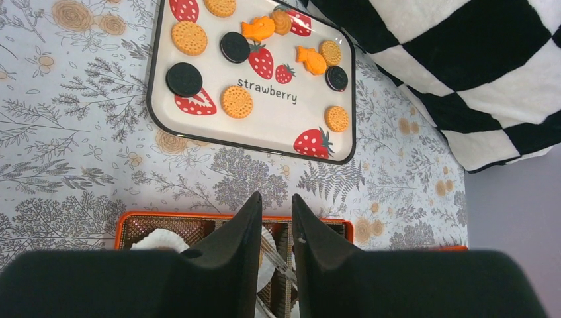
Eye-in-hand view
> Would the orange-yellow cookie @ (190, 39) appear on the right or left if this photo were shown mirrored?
right
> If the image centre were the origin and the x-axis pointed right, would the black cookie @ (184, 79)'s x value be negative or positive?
negative
